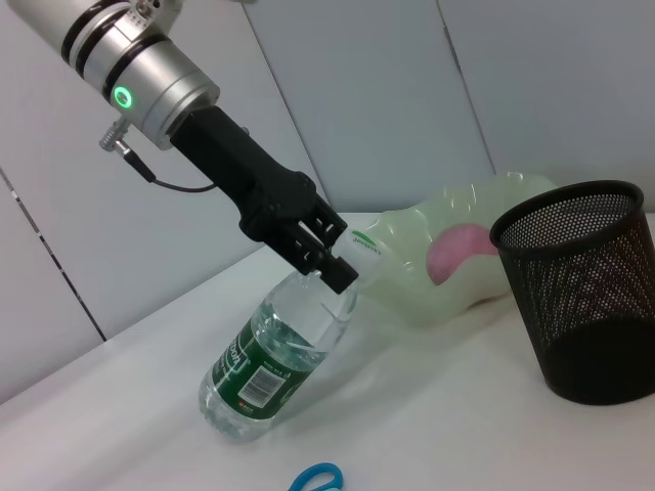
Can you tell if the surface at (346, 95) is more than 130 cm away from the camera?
no
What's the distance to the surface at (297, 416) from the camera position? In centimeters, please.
47.2 cm
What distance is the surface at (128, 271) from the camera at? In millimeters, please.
889 mm
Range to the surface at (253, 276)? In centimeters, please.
84.6 cm
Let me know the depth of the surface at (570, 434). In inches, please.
13.5 in
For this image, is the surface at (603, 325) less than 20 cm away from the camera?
no
